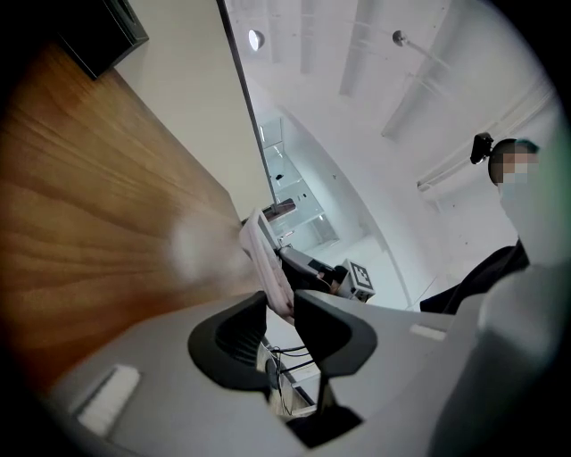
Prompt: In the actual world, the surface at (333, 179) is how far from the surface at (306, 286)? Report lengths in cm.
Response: approx 400.6cm

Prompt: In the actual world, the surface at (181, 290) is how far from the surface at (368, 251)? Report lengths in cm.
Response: approx 409.6cm

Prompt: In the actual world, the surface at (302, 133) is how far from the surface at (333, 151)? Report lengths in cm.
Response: approx 85.1cm

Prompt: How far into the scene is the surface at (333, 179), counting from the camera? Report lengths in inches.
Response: Approximately 144.7in.

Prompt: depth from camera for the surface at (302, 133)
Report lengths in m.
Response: Roughly 2.372m from the viewpoint.

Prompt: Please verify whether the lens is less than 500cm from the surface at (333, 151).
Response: Yes.

